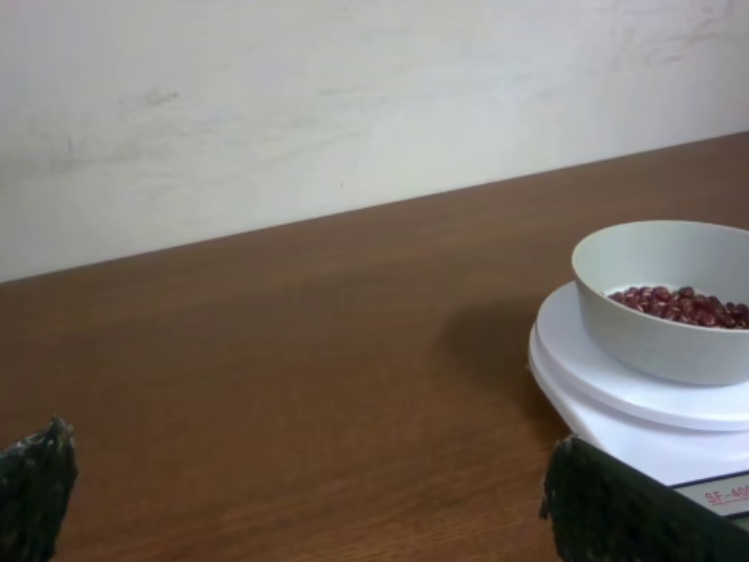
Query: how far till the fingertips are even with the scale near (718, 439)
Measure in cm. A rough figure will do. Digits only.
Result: 12
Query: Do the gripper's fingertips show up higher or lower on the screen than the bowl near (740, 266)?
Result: Lower.
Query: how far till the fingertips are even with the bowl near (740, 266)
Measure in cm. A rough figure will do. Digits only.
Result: 21
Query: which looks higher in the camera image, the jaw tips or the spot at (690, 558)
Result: The jaw tips.
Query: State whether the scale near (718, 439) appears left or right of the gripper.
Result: right
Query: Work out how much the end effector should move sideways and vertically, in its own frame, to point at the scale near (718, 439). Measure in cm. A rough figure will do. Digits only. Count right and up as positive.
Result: [20, -11]
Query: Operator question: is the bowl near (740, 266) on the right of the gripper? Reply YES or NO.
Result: YES.
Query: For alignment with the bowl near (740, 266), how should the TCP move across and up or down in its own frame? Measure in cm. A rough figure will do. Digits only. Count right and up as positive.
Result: [25, -5]
